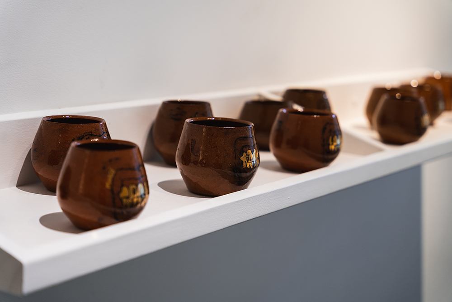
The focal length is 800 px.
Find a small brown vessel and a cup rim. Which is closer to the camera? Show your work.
Small brown vessel: at (102, 183), depth ≈ 74.9 cm
Cup rim: at (219, 118), depth ≈ 92.5 cm
Depths: 74.9 < 92.5
Answer: small brown vessel
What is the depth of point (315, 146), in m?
0.985
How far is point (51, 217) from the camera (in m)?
0.805
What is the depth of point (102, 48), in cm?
101.2
